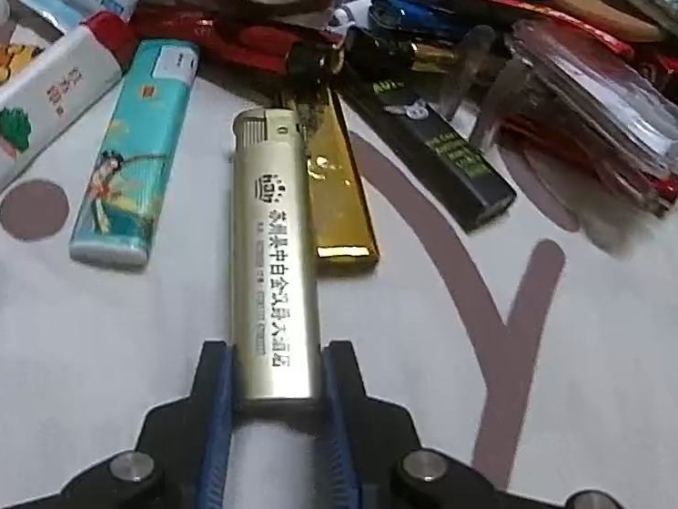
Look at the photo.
Operator: To tow the white lighter at column 34, row 123 closer to the centre of the photo, which side of it should the rope be tied to, left or right?
Robot: right
Operator: If y grows downward from the top of the photo, does the silver lighter at column 272, row 250 have a bigger y than the white lighter at column 34, row 123?
Robot: yes
Operator: Suppose an object were set at the exact midpoint of the gold lighter at column 340, row 187 and the teal lighter at column 134, row 159. Would it show up right of the gold lighter at column 340, row 187 in the image?
Robot: no
Operator: If the white lighter at column 34, row 123 were shoved to the left across the picture, would it head toward the edge or the middle?
Robot: the edge
Operator: Going from the bottom of the image toward the top, which do you get to later: the teal lighter at column 134, row 159 or the silver lighter at column 272, row 250?
Robot: the teal lighter
Operator: From the camera's view, is it untrue that the teal lighter at column 134, row 159 is not to the left of the silver lighter at column 272, row 250?
Robot: yes
